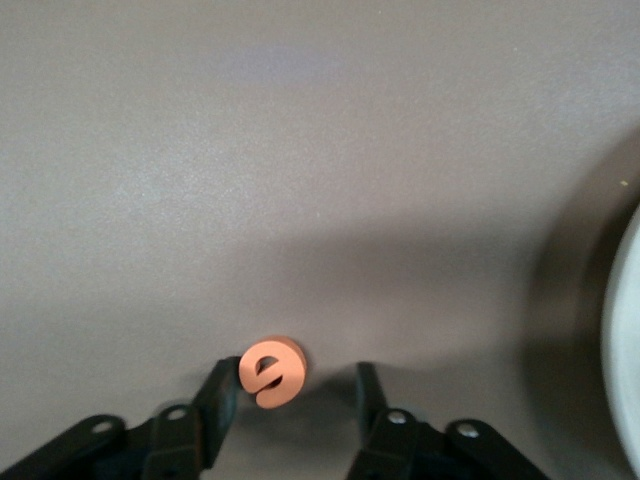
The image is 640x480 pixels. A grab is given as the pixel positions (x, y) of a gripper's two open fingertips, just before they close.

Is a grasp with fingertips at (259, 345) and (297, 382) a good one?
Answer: No

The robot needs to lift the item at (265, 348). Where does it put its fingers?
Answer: [[220, 339], [329, 394]]

